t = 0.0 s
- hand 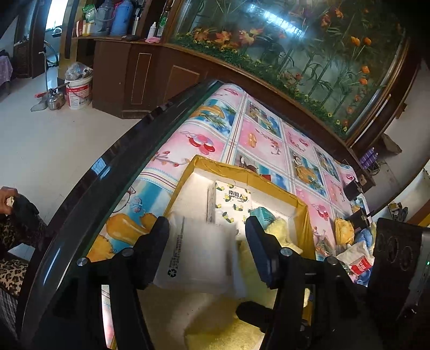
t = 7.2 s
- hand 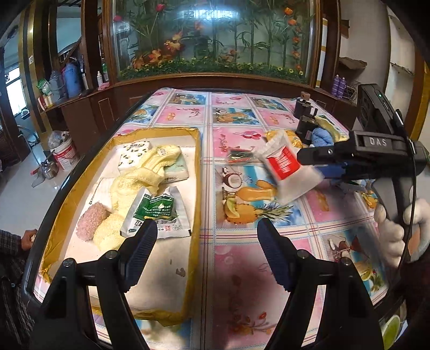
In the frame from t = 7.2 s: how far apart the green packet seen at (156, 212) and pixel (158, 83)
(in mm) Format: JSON {"result_mm": 1307}
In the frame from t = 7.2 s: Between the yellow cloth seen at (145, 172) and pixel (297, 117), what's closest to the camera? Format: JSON {"result": "yellow cloth seen at (145, 172)"}
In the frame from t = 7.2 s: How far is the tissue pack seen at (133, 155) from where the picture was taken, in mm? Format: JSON {"result_mm": 265}
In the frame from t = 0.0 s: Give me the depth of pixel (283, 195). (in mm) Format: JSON {"result_mm": 213}
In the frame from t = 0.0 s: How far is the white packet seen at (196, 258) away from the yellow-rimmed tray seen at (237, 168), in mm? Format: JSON {"result_mm": 128}
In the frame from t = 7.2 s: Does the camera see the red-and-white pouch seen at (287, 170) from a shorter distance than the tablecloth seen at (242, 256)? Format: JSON {"result": false}
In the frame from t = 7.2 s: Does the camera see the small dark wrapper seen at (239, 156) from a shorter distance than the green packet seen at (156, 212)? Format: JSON {"result": false}
